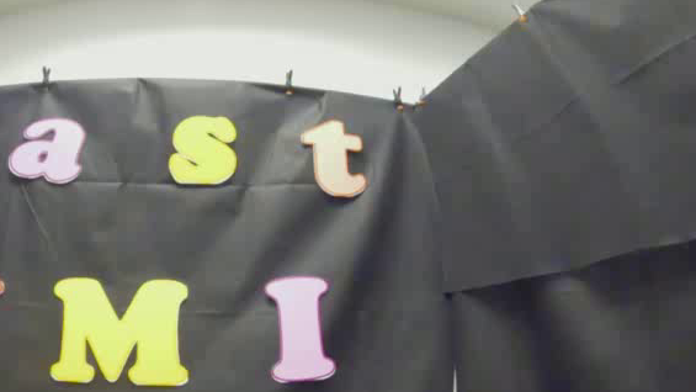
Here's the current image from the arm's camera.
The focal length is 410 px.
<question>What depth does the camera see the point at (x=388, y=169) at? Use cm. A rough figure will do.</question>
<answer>128 centimeters</answer>
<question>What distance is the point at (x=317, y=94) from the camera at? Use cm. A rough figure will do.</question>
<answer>141 centimeters</answer>
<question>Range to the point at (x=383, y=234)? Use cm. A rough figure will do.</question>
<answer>117 centimeters</answer>
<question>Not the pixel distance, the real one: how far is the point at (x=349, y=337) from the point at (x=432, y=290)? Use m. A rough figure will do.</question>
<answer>0.29 meters</answer>
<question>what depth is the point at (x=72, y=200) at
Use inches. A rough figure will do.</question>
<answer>36 inches</answer>
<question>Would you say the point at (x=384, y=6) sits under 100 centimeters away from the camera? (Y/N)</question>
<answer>N</answer>
